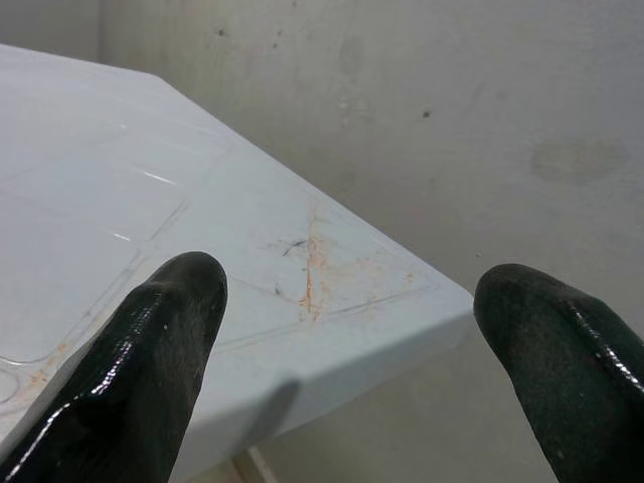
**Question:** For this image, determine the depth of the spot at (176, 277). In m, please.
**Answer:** 0.082

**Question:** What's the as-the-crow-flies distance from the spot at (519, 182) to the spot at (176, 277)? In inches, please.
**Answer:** 15.9

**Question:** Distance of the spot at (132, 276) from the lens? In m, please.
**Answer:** 0.206

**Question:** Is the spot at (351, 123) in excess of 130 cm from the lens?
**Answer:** No

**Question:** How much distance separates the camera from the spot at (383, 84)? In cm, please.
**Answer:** 53.8

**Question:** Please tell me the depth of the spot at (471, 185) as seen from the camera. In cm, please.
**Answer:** 45.1

